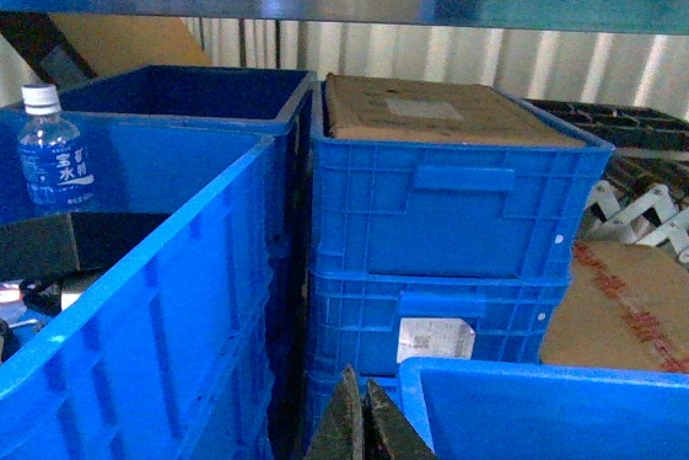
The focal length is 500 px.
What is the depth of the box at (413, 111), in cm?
66.4
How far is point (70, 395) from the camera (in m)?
0.221
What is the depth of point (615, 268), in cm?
91.5
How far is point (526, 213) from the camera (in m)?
0.552
